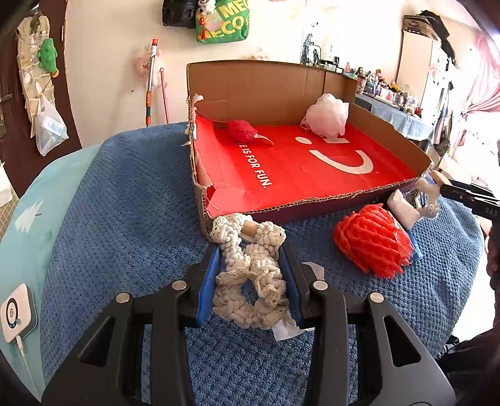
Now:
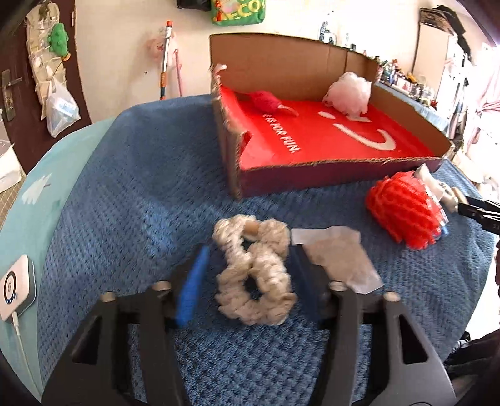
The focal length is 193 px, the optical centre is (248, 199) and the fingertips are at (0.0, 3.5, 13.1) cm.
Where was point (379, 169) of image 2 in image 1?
[348, 202]
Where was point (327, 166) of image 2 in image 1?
[292, 208]
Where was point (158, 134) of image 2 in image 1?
[141, 167]
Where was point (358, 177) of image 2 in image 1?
[327, 211]
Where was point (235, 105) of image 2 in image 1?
[211, 138]
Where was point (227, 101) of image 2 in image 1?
[202, 138]
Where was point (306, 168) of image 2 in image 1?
[270, 212]
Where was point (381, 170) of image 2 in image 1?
[351, 202]
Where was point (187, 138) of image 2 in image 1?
[167, 173]
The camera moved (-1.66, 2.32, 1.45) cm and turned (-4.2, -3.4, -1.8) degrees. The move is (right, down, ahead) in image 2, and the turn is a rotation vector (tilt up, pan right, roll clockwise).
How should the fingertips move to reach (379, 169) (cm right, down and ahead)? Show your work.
Match in image 1: (348, 202)
Lens distortion: too large to triangulate
Estimated depth: about 16.2 cm
Right of the camera: about 13.3 cm
Down from the camera: about -3.0 cm
From the fingertips = (right, down, depth) - fingertips = (13.3, -3.0, 16.2) - (0.0, 3.5, 13.1) = (13.3, -6.5, 3.1) cm
If I closed now, would that point be between the fingertips? no
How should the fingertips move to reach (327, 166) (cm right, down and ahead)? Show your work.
Match in image 1: (292, 208)
Lens distortion: too large to triangulate
Estimated depth: about 14.1 cm
Right of the camera: about 6.3 cm
Down from the camera: about -2.6 cm
From the fingertips = (right, down, depth) - fingertips = (6.3, -2.6, 14.1) - (0.0, 3.5, 13.1) = (6.3, -6.1, 1.0) cm
If I closed now, would that point be between the fingertips? no
